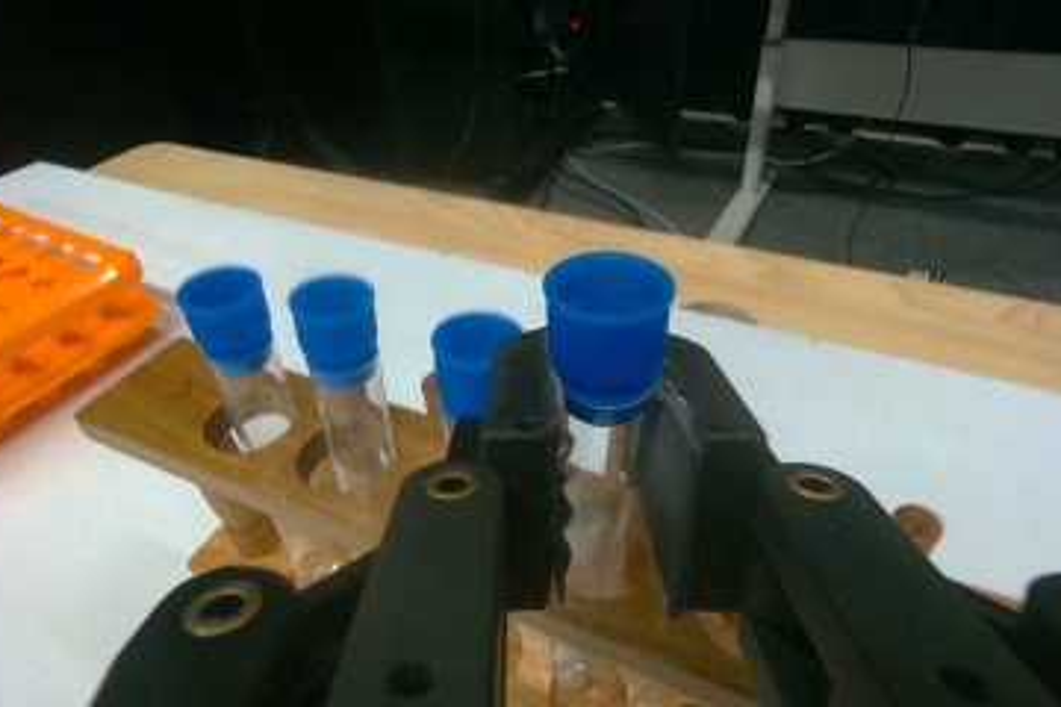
Relative to the blue-capped test tube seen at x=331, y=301, is the camera's pointing error a leftward one?

no

Wiping the photo from its right edge toward its left edge, which gets reached sooner, the blue cap seen at x=608, y=290 or the blue-capped test tube?

the blue cap

If the blue cap seen at x=608, y=290 and the blue-capped test tube were towed in a line straight toward the camera, would the blue cap seen at x=608, y=290 be in front?

yes

